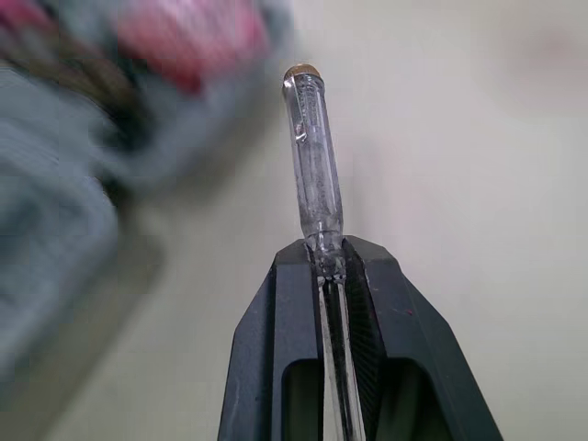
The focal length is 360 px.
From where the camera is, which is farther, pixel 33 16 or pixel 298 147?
pixel 33 16

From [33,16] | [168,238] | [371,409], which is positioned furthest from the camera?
[33,16]

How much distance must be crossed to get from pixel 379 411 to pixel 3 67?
0.162 meters

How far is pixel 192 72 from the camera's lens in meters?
0.139

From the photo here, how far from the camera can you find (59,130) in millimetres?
117

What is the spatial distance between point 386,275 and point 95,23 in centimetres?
15.6

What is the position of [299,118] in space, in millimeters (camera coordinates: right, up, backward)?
(1, 31, -107)

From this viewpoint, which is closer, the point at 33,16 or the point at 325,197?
the point at 325,197

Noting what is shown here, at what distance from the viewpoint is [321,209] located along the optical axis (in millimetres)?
98

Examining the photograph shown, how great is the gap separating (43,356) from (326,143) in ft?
0.324

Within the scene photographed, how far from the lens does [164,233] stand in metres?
0.120

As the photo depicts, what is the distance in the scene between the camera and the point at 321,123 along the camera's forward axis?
10.7cm

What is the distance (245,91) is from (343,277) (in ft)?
0.317

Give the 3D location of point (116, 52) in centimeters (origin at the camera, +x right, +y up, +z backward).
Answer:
(-7.2, 6.8, -14.3)

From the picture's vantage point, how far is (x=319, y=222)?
0.097 m

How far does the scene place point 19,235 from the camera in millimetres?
102

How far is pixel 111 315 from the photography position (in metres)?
0.106

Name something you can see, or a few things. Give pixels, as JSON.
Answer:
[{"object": "clear-handled screwdriver", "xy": [311, 157]}]
